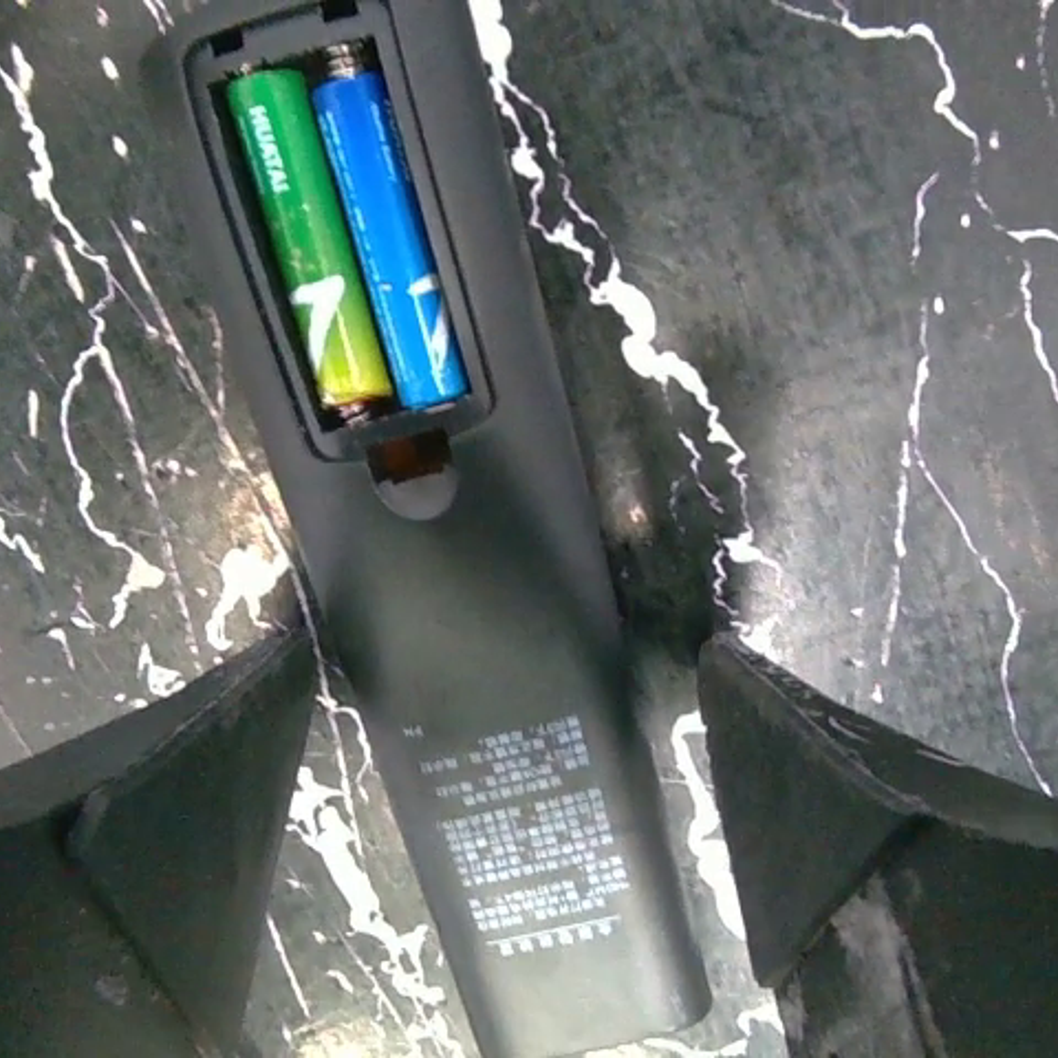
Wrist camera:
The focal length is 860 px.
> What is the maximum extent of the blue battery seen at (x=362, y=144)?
1.8 inches.
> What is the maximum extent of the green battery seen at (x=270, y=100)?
1.8 inches.
